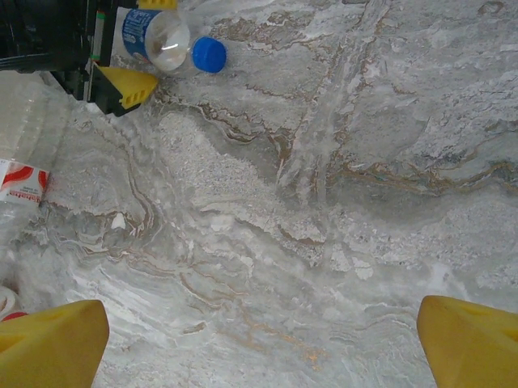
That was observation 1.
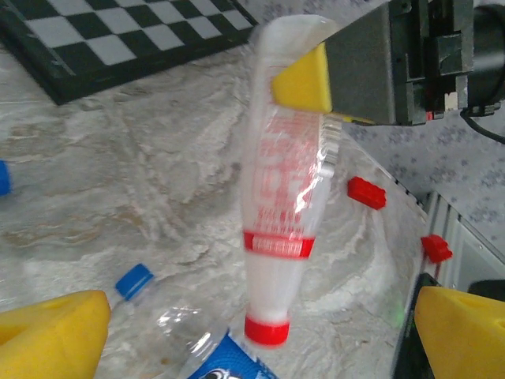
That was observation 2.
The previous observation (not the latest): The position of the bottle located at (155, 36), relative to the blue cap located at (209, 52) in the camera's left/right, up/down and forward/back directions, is 0.056 m to the left, 0.024 m up and 0.020 m forward.
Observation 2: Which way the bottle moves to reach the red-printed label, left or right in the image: right.
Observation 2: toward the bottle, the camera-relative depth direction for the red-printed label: farther
